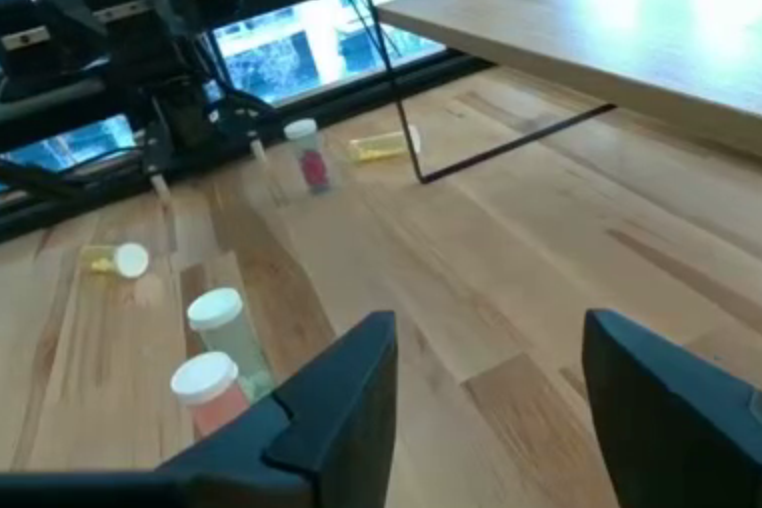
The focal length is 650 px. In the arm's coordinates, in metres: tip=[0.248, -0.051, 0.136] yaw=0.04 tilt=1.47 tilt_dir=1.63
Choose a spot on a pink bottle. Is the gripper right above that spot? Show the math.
Pink bottle: at (207, 377)
Going straight down, the gripper lands: below the image
Offset right in the image: about -0.131 m
Offset up in the image: about 0.126 m
Image right, in the arm's axes = (cos(yaw), sin(yaw)) = (cos(0.04), sin(0.04)) = (0.999, 0.040)
Image up, in the arm's axes = (-sin(yaw), cos(yaw)) = (-0.040, 0.999)
Move = offset right * image right + offset up * image up = -0.131 * (0.999, 0.040) + 0.126 * (-0.040, 0.999) = (-0.136, 0.121) m
New position = tip + move = (0.248, -0.051) + (-0.136, 0.121) = (0.112, 0.070) m
Distance to move = sqrt((-0.136)^2 + 0.121^2) = 0.182 m
Lined up (within 0.02 m)? 0.182 >= 0.02, so no
